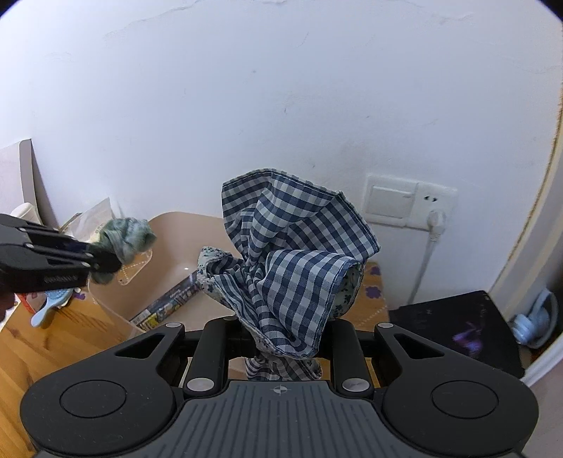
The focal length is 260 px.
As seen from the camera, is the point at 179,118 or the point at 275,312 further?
the point at 179,118

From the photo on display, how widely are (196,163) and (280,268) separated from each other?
0.389 metres

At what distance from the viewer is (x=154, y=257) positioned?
399 millimetres

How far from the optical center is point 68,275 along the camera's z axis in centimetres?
15.8

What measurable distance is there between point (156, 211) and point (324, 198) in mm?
487

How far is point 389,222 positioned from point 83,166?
2.101 ft

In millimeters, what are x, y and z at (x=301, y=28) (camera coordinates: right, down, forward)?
(31, -303, 270)

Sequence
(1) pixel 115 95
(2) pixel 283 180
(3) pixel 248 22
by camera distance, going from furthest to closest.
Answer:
1. (1) pixel 115 95
2. (3) pixel 248 22
3. (2) pixel 283 180

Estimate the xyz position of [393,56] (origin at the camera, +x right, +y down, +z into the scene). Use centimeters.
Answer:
(16.2, -27.1, 27.3)

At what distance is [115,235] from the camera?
0.225 metres

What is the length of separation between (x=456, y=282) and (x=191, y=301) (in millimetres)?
547

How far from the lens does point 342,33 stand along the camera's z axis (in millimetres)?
266

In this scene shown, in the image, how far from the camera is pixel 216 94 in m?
0.345

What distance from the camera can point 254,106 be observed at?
0.352 meters

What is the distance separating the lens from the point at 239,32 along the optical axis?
0.921ft

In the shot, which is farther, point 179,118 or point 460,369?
point 179,118

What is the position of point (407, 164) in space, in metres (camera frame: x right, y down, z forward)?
(0.205, -0.132, 0.370)

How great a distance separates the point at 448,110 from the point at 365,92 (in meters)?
0.139

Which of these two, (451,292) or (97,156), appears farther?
(451,292)

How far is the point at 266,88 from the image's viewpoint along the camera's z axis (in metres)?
0.333

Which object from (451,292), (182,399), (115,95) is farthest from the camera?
(451,292)

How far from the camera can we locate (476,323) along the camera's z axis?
42.2cm

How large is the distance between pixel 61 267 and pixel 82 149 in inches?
17.04
